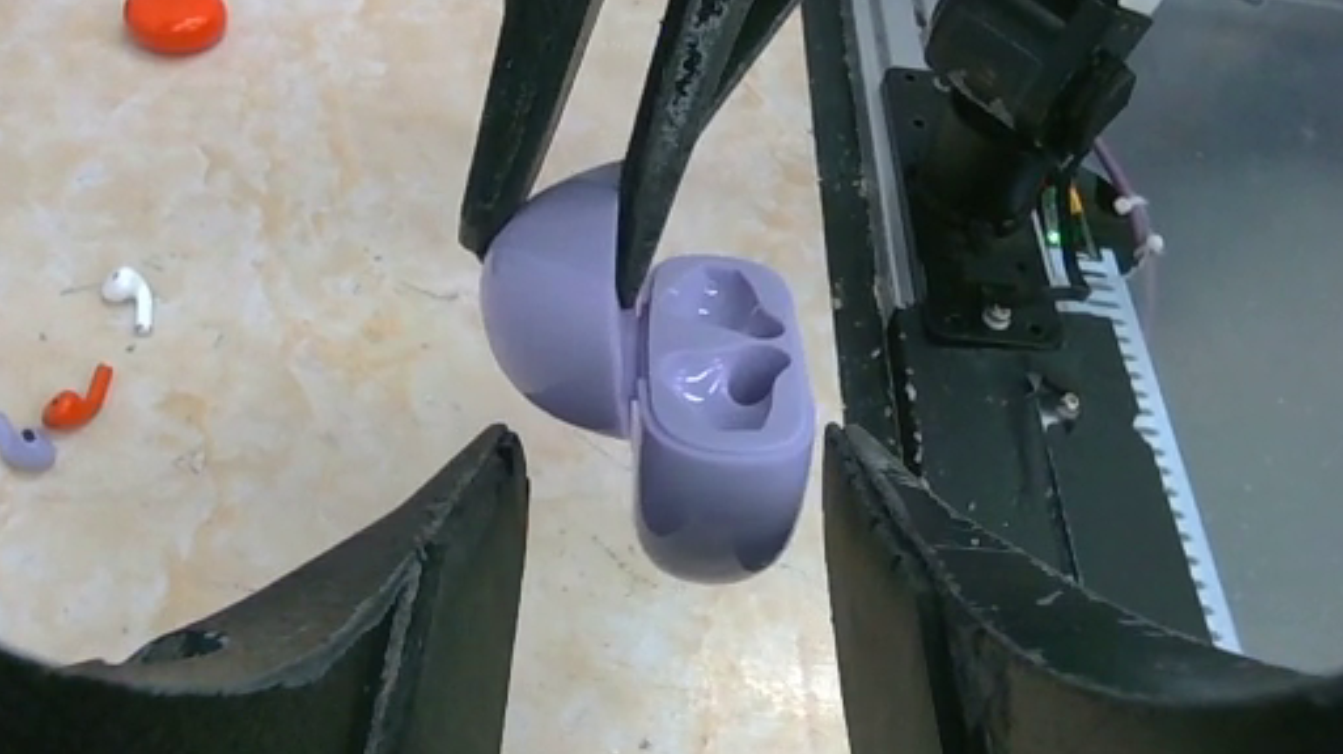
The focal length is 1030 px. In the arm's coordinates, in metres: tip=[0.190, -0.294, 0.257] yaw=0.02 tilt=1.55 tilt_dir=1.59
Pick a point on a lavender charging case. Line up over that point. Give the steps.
Lavender charging case: at (695, 373)
Where the gripper would land: (676, 452)
Gap right in the picture ≈ 0.000 m
Gap up in the picture ≈ -0.006 m (as if seen from straight overhead; perspective puts the point's pixel above the landing spot)
Picture right, in the arm's axes = (cos(yaw), sin(yaw)) = (cos(0.02), sin(0.02)) = (1.000, 0.020)
Picture up, in the arm's axes = (-sin(yaw), cos(yaw)) = (-0.020, 1.000)
Move = gap right × picture right + gap up × picture up = 0.000 × (1.000, 0.020) + (-0.006) × (-0.020, 1.000) = (0.000, -0.006) m
Target = tip + move = (0.190, -0.294) + (0.000, -0.006) = (0.190, -0.300) m
Distance to move = √(0.000² + (-0.006)²) = 0.006 m
Already lined up (within 0.02 m)? 0.006 < 0.02, so yes
